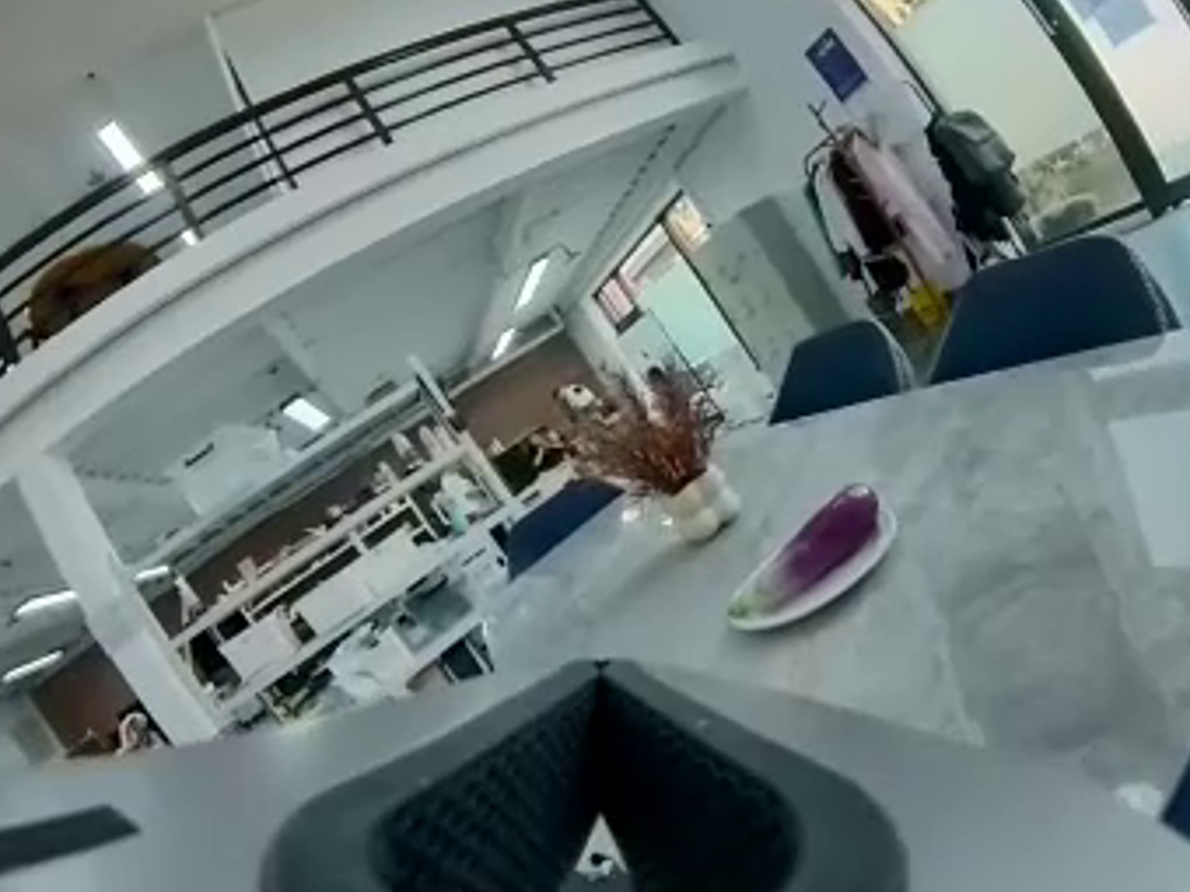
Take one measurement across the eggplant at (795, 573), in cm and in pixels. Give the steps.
True size ≈ 15.7 cm
Endpoints: (752, 617), (874, 495)
Apparent size = √((874 − 752)² + (617 − 495)²) = 173 px
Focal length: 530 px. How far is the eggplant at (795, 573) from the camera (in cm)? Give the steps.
Depth = focal length × true size / apparent size = 530 × 15.7 / 173 = 48.1 cm
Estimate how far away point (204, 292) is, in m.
2.293
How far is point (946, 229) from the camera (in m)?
3.011
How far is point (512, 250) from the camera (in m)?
4.377
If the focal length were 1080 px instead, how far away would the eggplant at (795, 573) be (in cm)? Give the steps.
Depth = focal length × true size / apparent size = 1080 × 15.7 / 173 = 98.0 cm
